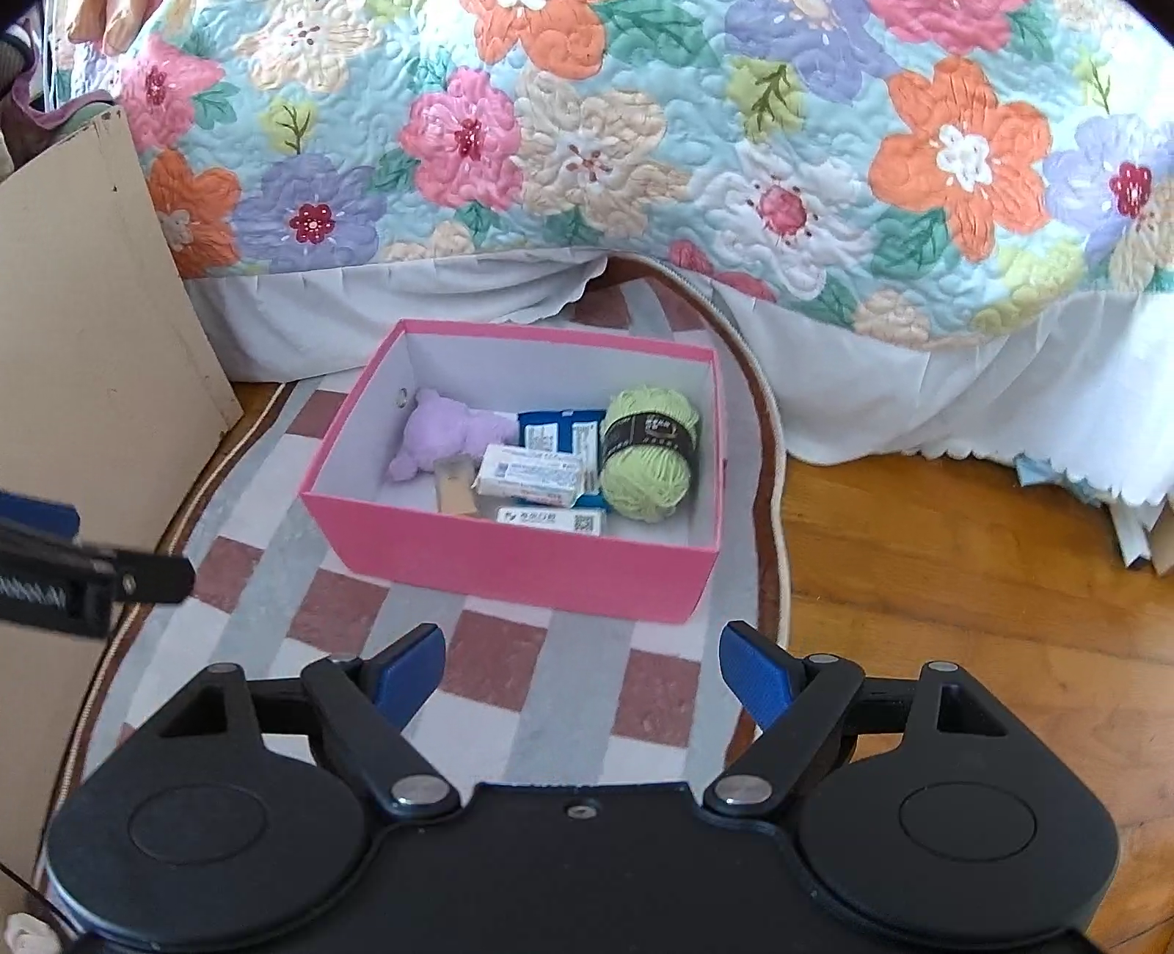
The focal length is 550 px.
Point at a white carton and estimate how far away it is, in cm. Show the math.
Location: (533, 475)
Endpoints: (480, 468), (586, 484)
Apparent size = √((586 - 480)² + (484 - 468)²) = 107 px
True size ≈ 8.3 cm
Depth = focal length · true size / apparent size = 550 · 8.3 / 107 = 42.7 cm
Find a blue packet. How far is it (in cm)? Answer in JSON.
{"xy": [555, 431], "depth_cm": 48.6}
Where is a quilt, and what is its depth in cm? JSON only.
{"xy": [662, 147], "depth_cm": 33.6}
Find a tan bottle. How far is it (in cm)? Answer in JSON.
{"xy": [455, 494], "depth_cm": 42.9}
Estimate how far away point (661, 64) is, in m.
0.285
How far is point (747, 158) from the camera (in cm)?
32.4
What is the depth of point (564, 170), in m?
0.388
